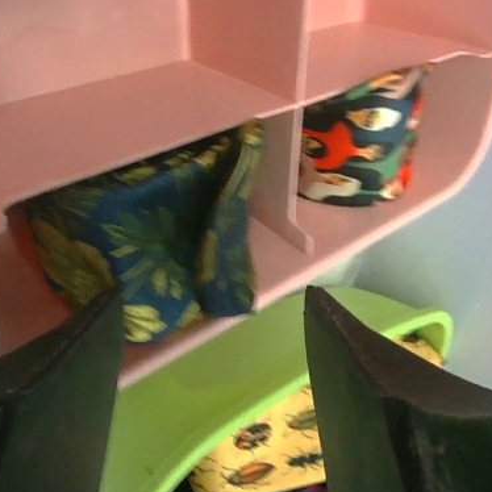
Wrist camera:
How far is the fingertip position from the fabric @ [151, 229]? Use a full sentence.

The distance separating the fabric @ [151, 229] from the fingertips is 0.027m.

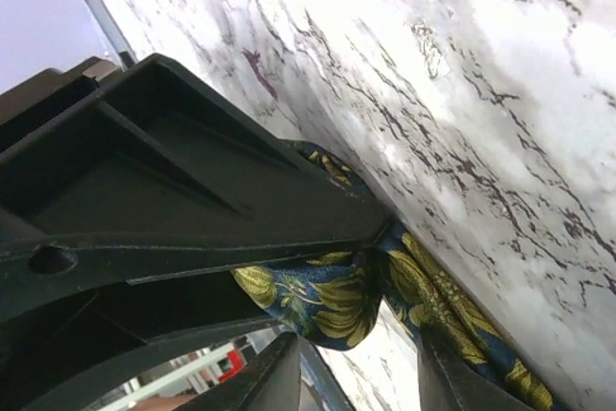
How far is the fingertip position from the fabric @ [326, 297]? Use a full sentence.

The distance separating the fabric @ [326, 297] from the fingertips is 0.019m.

